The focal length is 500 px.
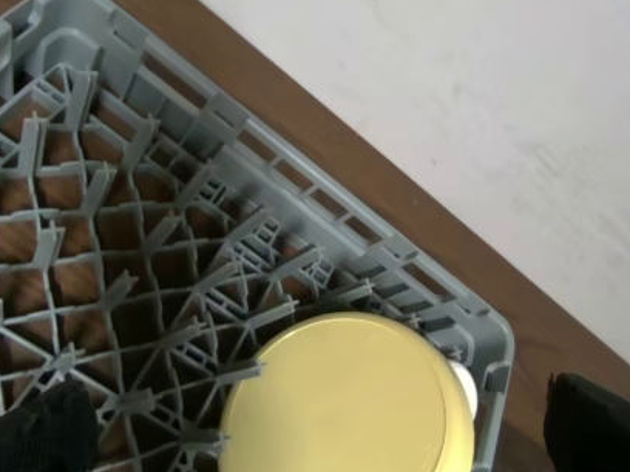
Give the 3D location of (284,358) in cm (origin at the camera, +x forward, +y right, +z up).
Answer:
(38.5, -2.3, -9.4)

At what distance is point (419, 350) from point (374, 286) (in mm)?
142

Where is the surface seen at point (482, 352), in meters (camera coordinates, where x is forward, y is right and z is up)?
(0.493, 0.164, -0.114)

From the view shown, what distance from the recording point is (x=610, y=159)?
501mm

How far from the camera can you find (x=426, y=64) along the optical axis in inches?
19.66

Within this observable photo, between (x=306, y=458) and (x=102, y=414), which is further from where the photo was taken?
(x=102, y=414)

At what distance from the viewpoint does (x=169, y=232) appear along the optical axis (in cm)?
41.7

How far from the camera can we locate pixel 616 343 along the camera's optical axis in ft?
2.336

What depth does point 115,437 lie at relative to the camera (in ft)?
1.176

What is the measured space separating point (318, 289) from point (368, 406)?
0.522ft

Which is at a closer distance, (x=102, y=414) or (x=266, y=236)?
(x=102, y=414)

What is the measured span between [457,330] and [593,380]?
0.313 metres

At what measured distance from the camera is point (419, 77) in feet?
1.683

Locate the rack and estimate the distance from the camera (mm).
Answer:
(0, 256), 361 mm

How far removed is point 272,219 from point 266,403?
17.8 cm

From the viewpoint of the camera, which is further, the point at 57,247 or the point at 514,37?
the point at 514,37

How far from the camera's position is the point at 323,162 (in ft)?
1.830

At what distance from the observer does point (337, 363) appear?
1.217 ft

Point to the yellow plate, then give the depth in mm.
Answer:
[348, 409], 346 mm
